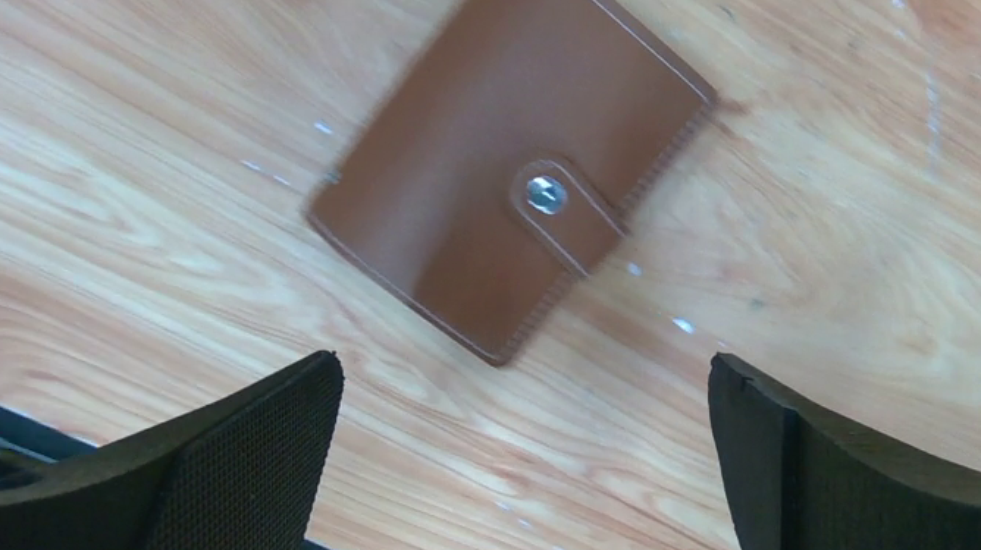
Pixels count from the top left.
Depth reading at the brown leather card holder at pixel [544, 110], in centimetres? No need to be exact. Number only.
18
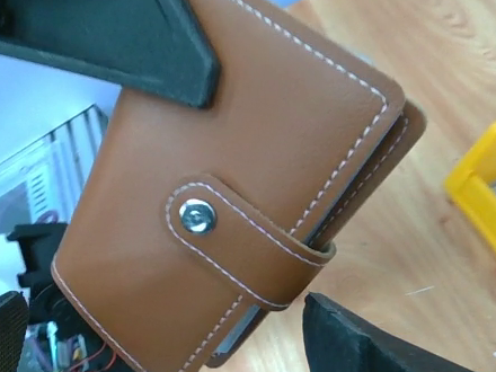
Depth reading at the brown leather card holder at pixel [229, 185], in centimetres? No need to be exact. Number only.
12
